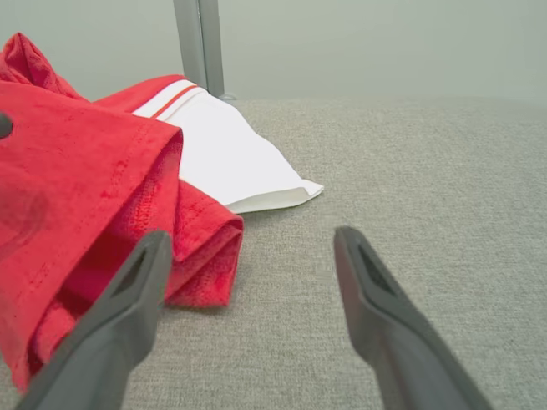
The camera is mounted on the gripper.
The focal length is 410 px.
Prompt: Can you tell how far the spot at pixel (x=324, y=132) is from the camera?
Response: around 34.6 cm

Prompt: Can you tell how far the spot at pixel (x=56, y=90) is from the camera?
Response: around 19.8 cm

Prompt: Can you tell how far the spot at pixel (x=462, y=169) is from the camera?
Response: around 30.5 cm

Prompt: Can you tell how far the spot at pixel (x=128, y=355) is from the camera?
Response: around 7.6 cm

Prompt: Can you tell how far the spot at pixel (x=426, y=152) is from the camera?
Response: around 32.2 cm

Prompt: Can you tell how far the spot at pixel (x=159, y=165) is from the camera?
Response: around 17.7 cm

